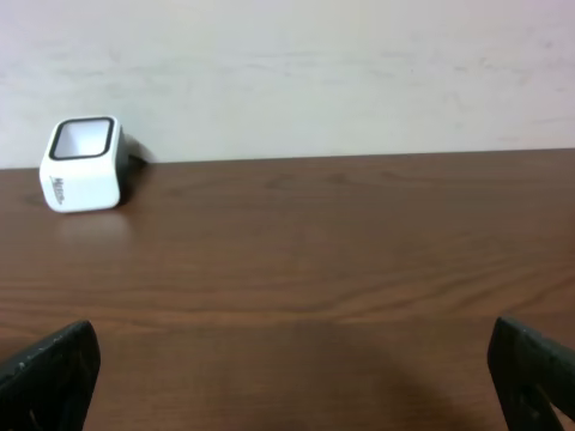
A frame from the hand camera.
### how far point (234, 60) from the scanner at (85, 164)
It's about 9.3 in.

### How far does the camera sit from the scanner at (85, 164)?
Its depth is about 18.0 in.

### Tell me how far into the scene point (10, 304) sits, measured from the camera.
Roughly 13.8 in.

